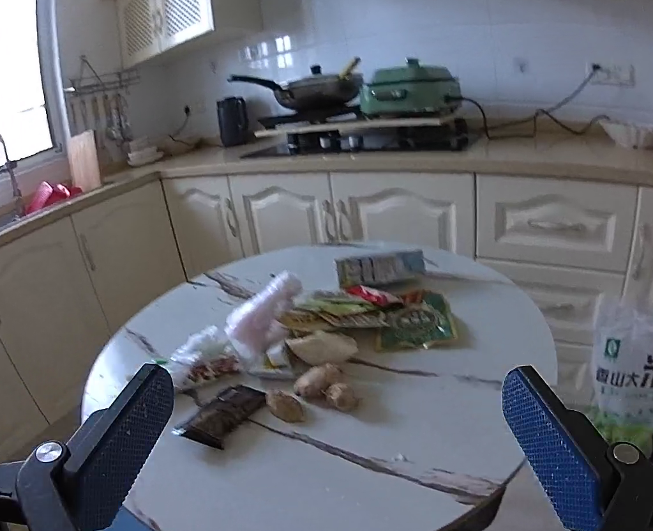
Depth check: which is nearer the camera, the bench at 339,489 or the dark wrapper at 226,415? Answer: bench
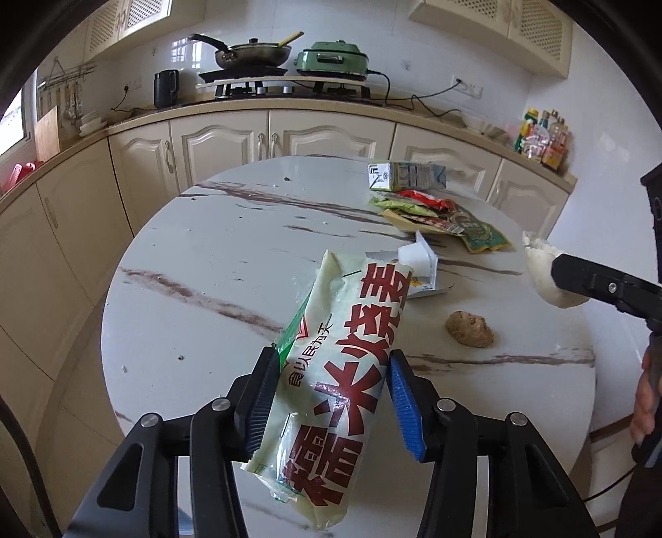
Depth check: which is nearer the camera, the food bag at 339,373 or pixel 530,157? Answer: food bag at 339,373
